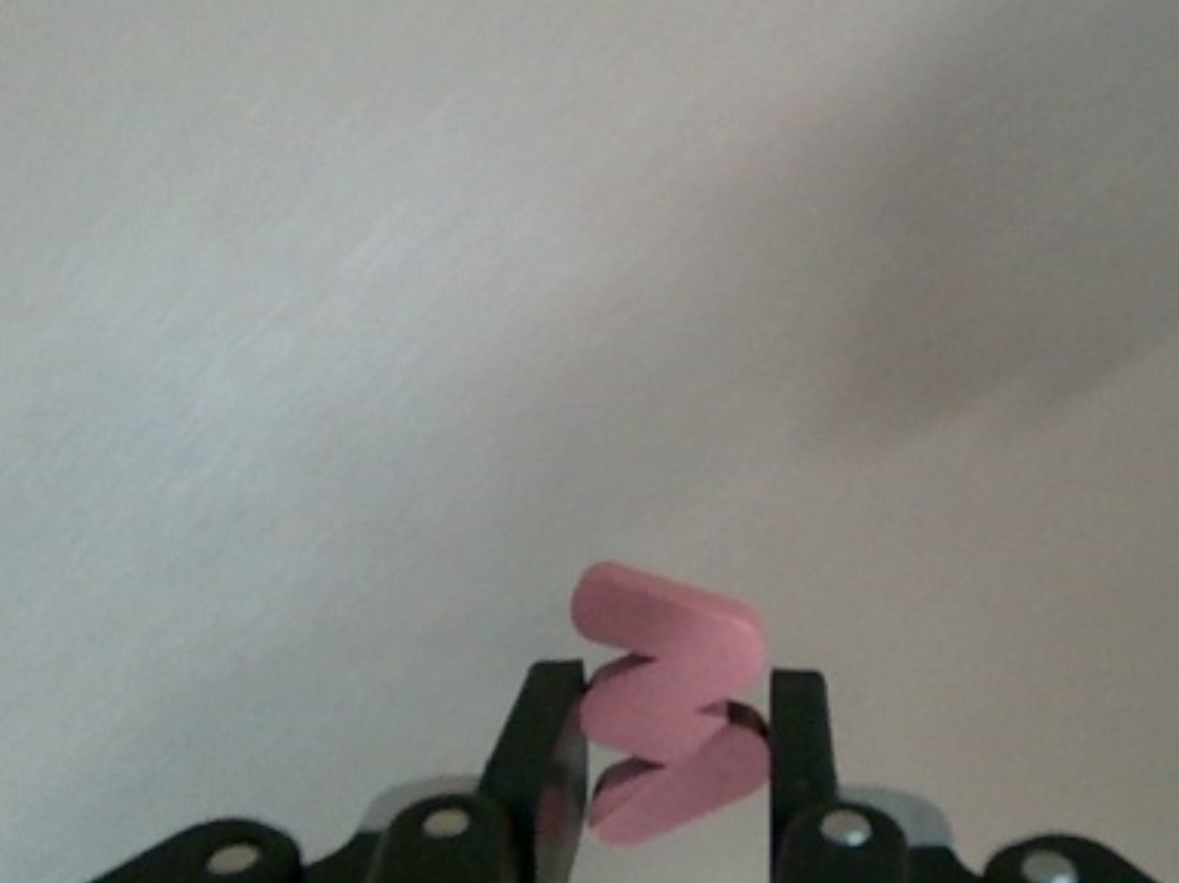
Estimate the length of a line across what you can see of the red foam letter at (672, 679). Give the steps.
Actual size: about 3.1 cm
Edge pixels: (664, 579), (685, 823)
Size in the image = sqrt((685 - 664)^2 + (823 - 579)^2) = 245 px
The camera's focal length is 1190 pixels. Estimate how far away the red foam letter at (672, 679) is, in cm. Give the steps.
Depth = focal length * actual size / size in the image = 1190 * 3.1 / 245 = 15.1 cm
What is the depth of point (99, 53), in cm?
21.1
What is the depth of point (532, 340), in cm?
22.3
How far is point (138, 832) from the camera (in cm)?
25.5
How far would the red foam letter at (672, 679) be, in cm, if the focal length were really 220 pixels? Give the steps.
Depth = focal length * actual size / size in the image = 220 * 3.1 / 245 = 2.8 cm
